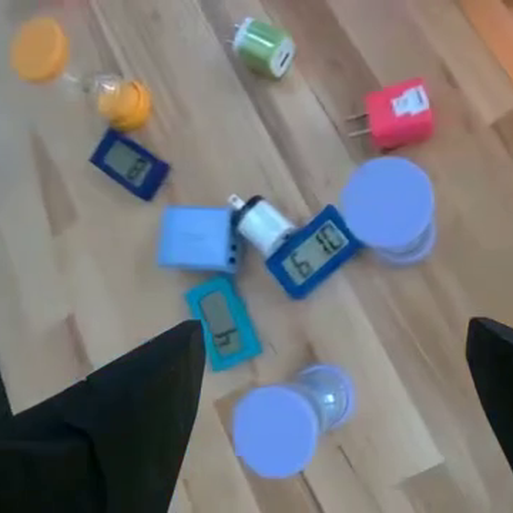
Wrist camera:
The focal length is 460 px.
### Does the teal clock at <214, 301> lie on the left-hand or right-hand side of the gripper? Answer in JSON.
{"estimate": "left"}

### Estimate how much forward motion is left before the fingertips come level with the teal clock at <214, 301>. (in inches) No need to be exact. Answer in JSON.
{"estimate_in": 8}

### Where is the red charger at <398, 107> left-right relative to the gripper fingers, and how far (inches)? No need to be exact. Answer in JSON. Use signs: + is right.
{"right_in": 2}

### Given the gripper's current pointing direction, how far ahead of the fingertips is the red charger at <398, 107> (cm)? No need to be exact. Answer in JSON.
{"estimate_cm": 21}

